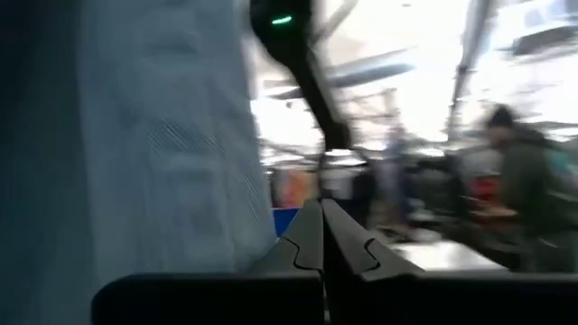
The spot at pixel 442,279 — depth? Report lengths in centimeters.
4
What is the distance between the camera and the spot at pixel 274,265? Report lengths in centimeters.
6
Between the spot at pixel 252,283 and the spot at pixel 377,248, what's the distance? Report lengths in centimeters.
4
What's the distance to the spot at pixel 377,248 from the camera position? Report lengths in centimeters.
7
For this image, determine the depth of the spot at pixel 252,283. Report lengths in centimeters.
3
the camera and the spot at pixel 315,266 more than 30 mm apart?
yes
